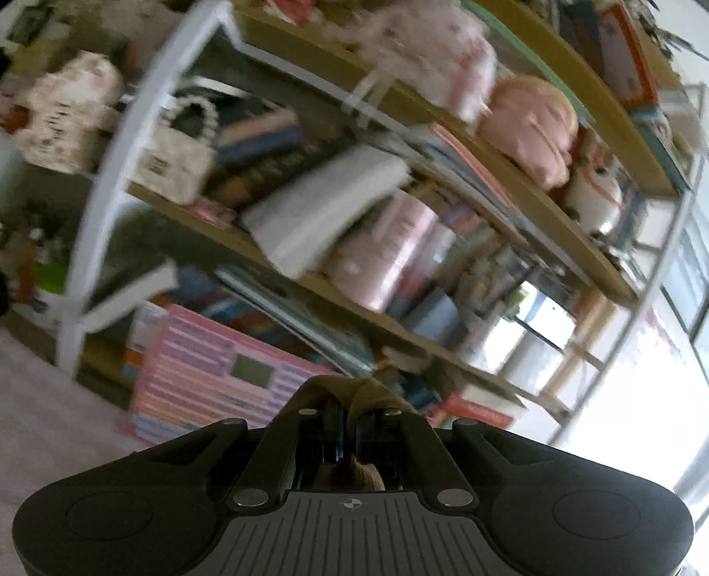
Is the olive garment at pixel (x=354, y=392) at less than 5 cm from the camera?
No.
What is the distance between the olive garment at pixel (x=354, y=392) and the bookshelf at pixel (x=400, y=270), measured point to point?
About 36.6 cm.
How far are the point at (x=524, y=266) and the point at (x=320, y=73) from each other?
About 43.8 cm.
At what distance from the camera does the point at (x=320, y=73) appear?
About 48.1 cm.
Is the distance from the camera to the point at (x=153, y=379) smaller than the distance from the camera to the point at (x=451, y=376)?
Yes.
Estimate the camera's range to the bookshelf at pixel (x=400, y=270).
About 47.4 cm.
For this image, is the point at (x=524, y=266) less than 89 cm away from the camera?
Yes.
